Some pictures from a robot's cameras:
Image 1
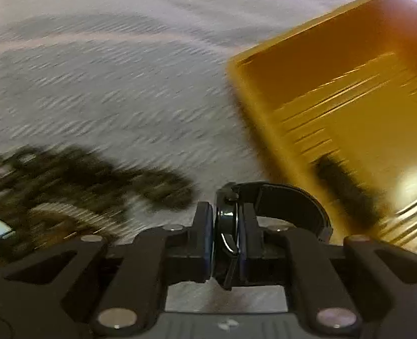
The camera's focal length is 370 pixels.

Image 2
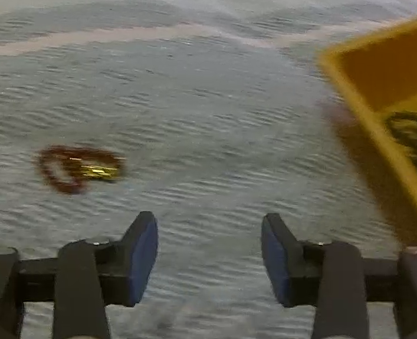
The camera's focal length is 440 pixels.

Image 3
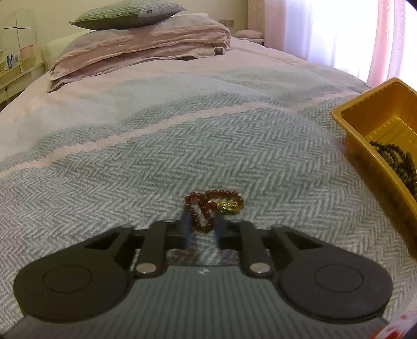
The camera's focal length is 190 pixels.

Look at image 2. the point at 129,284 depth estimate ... 92 mm
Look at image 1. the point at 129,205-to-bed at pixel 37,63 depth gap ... 80 mm
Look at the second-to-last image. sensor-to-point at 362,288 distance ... 81 mm
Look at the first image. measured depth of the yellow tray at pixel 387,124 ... 318 mm
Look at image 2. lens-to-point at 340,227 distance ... 256 mm
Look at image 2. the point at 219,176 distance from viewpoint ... 268 mm
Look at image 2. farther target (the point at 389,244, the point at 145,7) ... the point at 145,7
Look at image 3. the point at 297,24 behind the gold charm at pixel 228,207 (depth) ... 964 mm
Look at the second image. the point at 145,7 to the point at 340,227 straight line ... 269 mm
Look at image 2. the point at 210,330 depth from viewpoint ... 196 mm
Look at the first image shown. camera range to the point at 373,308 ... 71 mm
